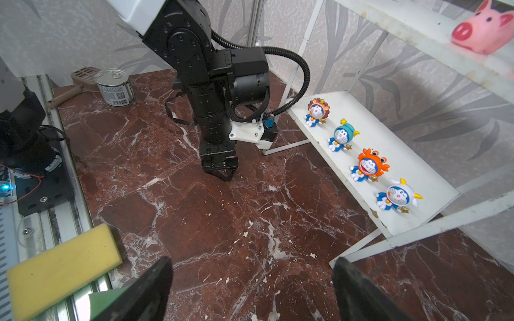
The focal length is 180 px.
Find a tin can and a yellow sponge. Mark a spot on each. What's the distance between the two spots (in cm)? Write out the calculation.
Tin can: pixel (113, 81), depth ≈ 46.1 cm
Yellow sponge: pixel (52, 274), depth ≈ 25.5 cm
Difference in the image plane ≈ 34.7 cm
Depth difference = 46.1 - 25.5 = 20.6 cm
Straight-line distance = √(difference in the image plane² + depth difference²) = √(34.7² + 20.6²) = 40.4 cm
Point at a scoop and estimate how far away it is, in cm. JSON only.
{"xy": [83, 76], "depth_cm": 50.9}
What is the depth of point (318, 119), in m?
0.328
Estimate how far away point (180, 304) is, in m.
0.285
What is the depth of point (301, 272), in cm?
34.7
